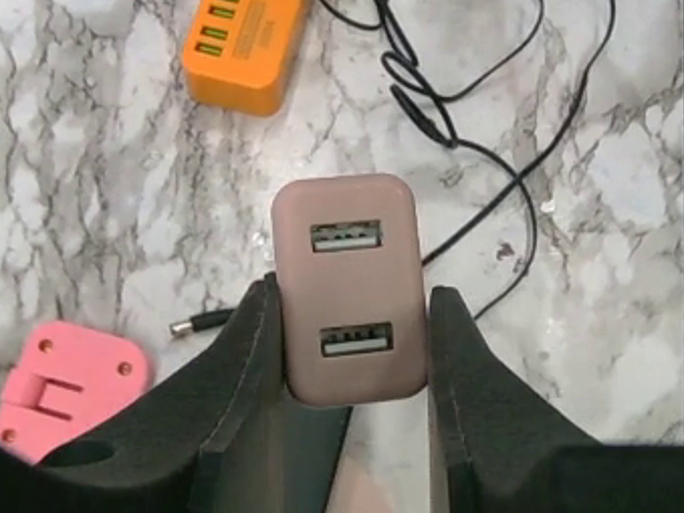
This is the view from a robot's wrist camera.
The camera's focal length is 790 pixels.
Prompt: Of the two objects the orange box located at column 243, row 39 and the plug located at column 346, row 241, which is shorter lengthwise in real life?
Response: plug

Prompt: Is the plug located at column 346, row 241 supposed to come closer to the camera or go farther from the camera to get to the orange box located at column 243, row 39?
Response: farther

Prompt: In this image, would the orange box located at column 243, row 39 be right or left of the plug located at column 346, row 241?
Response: left

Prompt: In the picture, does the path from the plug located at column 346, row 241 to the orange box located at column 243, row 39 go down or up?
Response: up

